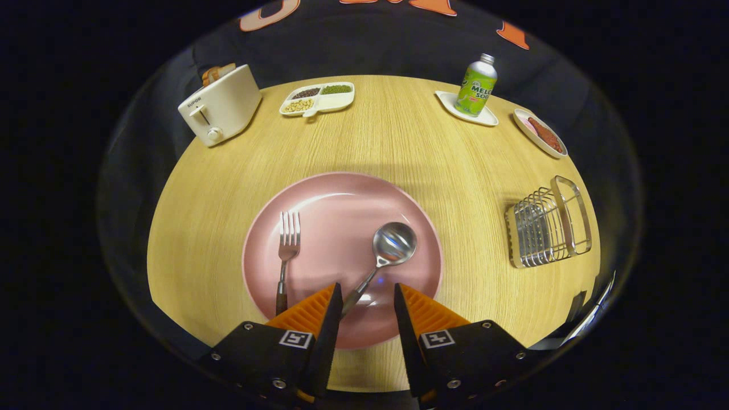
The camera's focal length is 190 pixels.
- If I'm looking through this camera, how far away is the fork at column 286, row 256? [m] Use a full sentence.
- The range from the camera to the fork at column 286, row 256 is 0.185 m.
- What's the camera depth reading for the spoon at column 387, row 250? [m] Use a full sentence.
- From the viewpoint of this photo, the spoon at column 387, row 250 is 0.176 m away.
- How far off is the pink plate at column 341, row 193 from whoever took this picture? [m] Use a full sentence.
- The distance from the camera to the pink plate at column 341, row 193 is 0.218 m.
- how far is the spot at pixel column 446, row 230 from the fork at column 286, row 256 in real life
[m] Use a full sentence.
- Going straight from the fork at column 286, row 256 to the spot at pixel column 446, row 230 covers 0.188 m.
- What distance separates the spot at pixel column 496, row 123 from the camera? [m] Use a full sentence.
- The spot at pixel column 496, row 123 lies at roughly 0.289 m from the camera.
- Which lies at the greater depth: the spot at pixel column 298, row 258 or the spot at pixel column 303, row 117? Use a full sentence.
- Given the spot at pixel column 298, row 258 and the spot at pixel column 303, row 117, the farther one from the lens is the spot at pixel column 303, row 117.
